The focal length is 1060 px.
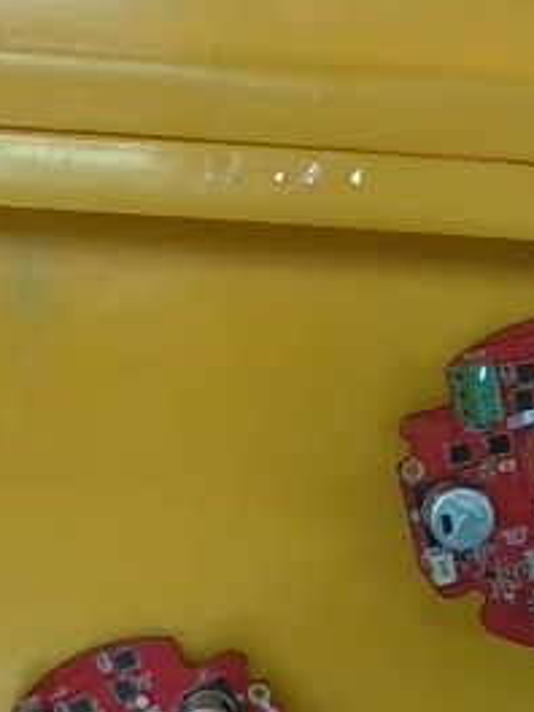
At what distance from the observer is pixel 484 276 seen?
284 millimetres

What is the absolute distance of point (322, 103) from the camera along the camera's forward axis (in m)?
0.212

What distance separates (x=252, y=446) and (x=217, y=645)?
0.060m

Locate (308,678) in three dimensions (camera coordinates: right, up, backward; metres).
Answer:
(0.012, -0.093, -0.304)

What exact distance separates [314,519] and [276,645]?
0.040 m

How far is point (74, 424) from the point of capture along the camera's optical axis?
28.7 centimetres

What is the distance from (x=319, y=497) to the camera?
29.4 cm

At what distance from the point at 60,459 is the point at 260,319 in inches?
2.64

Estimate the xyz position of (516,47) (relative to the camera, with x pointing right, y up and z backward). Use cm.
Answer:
(6.3, 7.9, -27.5)

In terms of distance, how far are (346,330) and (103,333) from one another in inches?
2.55

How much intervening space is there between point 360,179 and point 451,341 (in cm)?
8.5

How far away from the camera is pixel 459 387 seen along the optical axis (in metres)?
0.284

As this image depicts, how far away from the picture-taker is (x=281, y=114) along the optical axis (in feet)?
0.694

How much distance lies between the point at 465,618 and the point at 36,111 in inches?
7.29

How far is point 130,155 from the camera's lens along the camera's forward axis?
0.695ft

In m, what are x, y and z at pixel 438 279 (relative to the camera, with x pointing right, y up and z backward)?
(0.045, 0.020, -0.284)

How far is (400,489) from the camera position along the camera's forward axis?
0.289 metres

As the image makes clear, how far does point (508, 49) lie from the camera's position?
0.275 meters
